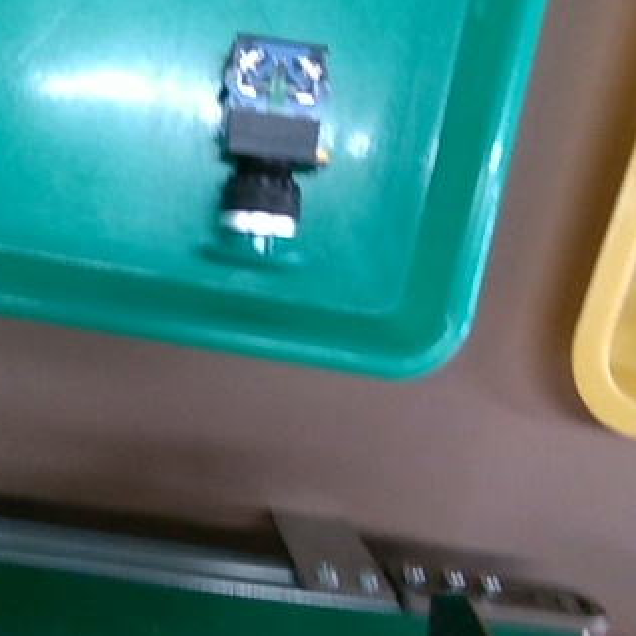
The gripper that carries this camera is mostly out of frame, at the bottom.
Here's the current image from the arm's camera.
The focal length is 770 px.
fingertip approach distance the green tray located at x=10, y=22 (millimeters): 133
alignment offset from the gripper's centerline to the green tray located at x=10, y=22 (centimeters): left 8 / up 16
